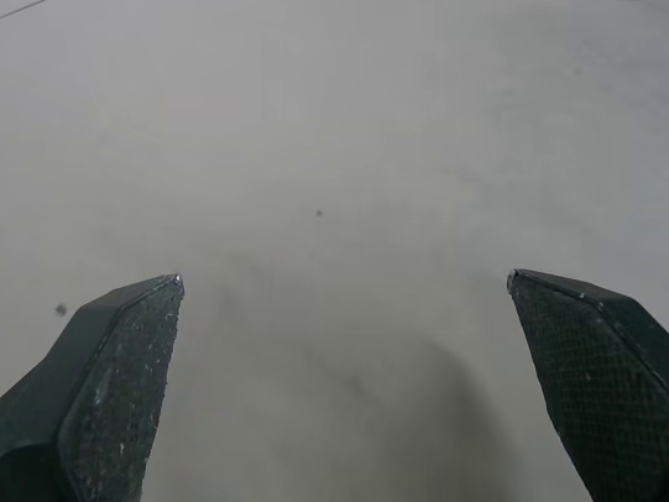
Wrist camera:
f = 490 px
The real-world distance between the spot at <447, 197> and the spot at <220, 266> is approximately seven centimetres.
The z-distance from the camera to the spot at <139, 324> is eight centimetres.
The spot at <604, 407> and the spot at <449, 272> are six centimetres apart.
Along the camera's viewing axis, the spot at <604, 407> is seven centimetres out.
